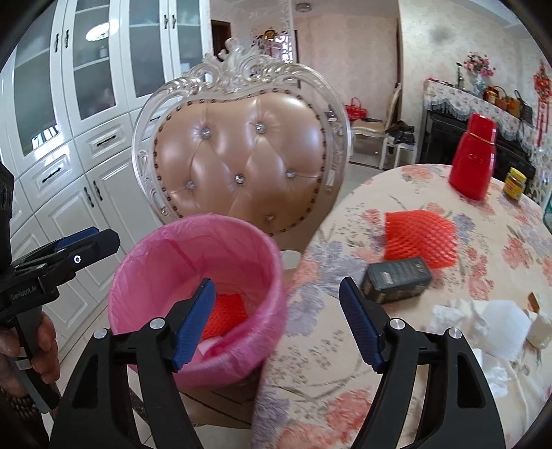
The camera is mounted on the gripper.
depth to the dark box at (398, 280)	0.21 metres
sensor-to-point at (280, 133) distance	0.44 metres
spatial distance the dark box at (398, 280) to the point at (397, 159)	2.30 metres
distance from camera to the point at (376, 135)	2.21 metres
